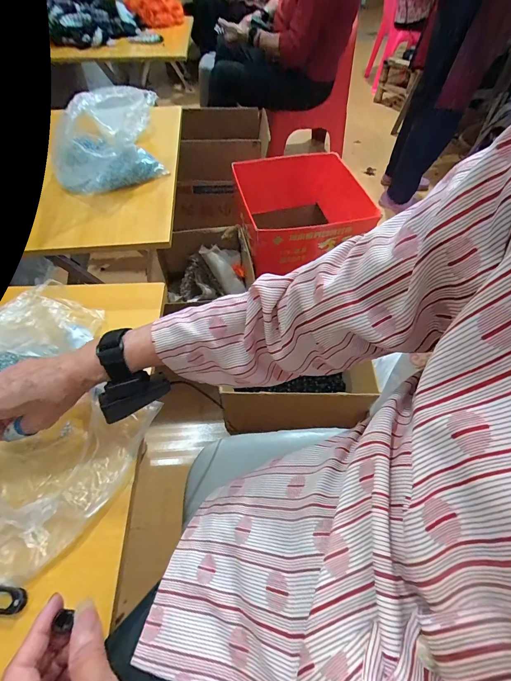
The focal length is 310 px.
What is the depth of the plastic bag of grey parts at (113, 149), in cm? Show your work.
Endpoints: (54, 171), (168, 171)
Actual span ≈ 23.2 cm
Span in pixels = 168 − 54 = 114 px
Depth = focal length × actual span / span in pixels = 310 × 23.2 / 114 = 63.1 cm
